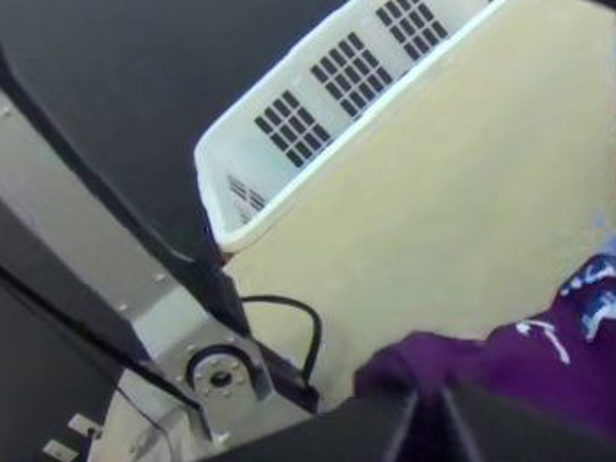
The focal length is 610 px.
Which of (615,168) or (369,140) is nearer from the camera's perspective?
(615,168)

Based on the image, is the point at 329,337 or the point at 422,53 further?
the point at 422,53

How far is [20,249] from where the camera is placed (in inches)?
60.57

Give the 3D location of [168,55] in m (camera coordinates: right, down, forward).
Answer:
(-0.357, -0.428, 1.438)

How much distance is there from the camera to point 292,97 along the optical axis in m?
1.004

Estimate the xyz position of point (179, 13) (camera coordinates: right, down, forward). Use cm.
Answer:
(-33.2, -52.5, 140.0)

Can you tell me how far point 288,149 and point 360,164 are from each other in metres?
0.442

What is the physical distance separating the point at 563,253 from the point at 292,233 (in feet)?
1.008

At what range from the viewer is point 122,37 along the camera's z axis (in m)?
1.388

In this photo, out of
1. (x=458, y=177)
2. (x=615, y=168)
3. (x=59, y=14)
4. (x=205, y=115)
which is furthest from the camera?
(x=205, y=115)

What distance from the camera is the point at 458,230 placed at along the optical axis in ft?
1.473

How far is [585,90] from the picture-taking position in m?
0.445

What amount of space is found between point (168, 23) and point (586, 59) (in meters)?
1.161

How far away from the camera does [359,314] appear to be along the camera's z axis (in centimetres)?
46.9

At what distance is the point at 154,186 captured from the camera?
157.0 cm

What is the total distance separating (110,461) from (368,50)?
1384mm

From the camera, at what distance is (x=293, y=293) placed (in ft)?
1.799

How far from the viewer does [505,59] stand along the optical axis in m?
0.553

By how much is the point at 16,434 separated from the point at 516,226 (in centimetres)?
196.2

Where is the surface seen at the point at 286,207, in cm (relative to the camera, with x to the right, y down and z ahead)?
(-2.3, -2.5, 64.4)

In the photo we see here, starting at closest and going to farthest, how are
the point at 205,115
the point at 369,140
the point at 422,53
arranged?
the point at 369,140 → the point at 422,53 → the point at 205,115

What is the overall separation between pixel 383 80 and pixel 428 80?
0.414m

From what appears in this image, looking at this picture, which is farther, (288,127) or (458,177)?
(288,127)
